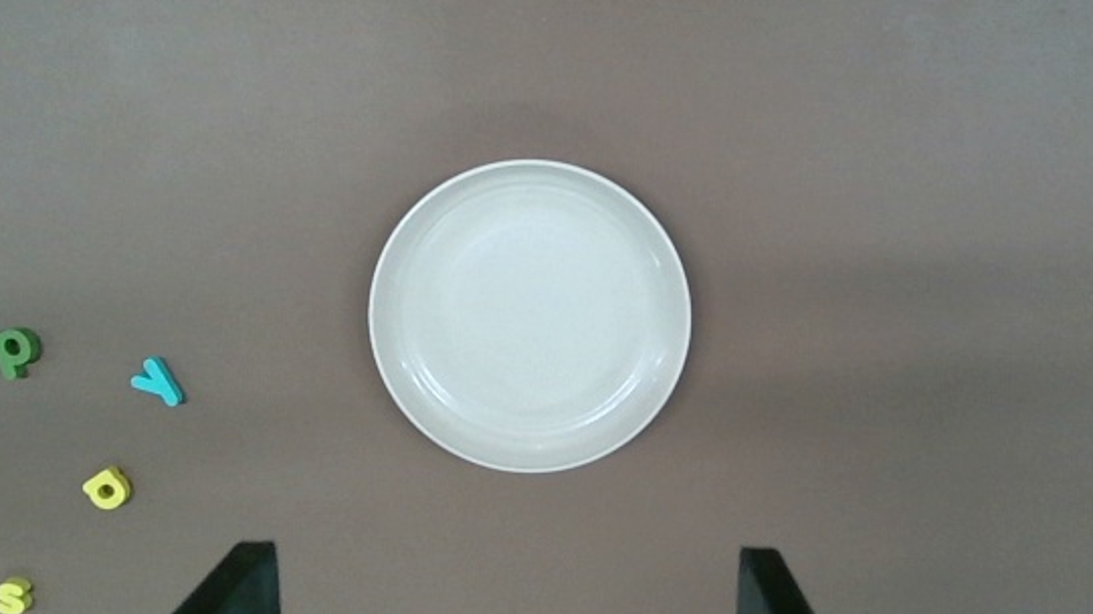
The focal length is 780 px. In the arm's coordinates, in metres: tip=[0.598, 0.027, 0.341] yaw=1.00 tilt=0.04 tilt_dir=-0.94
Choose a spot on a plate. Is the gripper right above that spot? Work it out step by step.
Plate: at (532, 305)
Spot straight below the gripper: (552, 292)
Offset right in the image ≈ -0.013 m
Offset up in the image ≈ -0.008 m
Image right, in the arm's axes = (cos(yaw), sin(yaw)) = (cos(1.00), sin(1.00)) = (0.540, 0.841)
Image up, in the arm's axes = (-sin(yaw), cos(yaw)) = (-0.841, 0.540)
Move = offset right * image right + offset up * image up = -0.013 * (0.540, 0.841) + (-0.008) * (-0.841, 0.540) = (0.000, -0.015) m
Goal = tip + move = (0.598, 0.027) + (0.000, -0.015) = (0.598, 0.012) m
Distance to move = sqrt(0.000^2 + (-0.015)^2) = 0.015 m
Lined up (within 0.02 m)? 0.015 < 0.02, so yes
